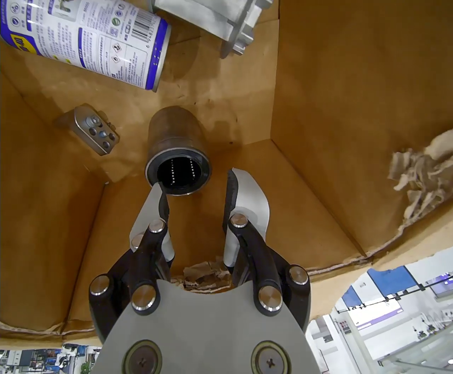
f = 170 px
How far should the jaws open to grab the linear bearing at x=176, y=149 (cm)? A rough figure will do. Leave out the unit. 5
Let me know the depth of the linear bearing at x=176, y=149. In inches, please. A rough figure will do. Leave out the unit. 5
